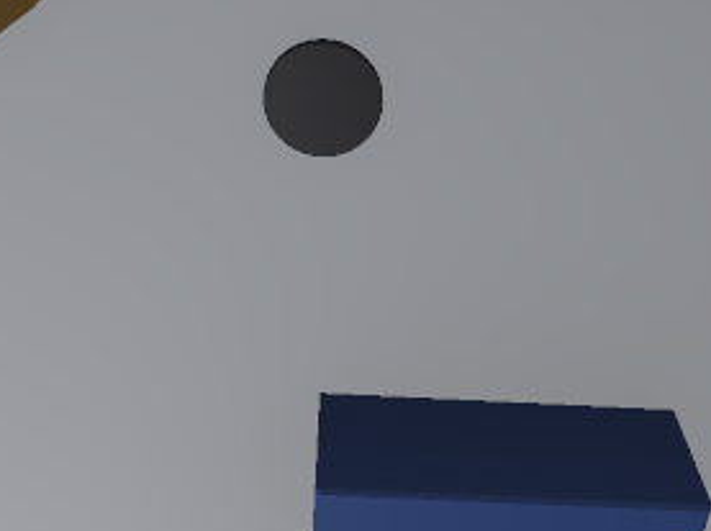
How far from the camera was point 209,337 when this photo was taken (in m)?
0.191

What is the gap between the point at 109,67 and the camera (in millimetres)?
167

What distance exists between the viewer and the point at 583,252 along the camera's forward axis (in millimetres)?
183

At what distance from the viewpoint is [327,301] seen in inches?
7.39

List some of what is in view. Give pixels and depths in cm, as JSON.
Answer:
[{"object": "coin", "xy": [322, 98], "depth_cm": 16.8}]
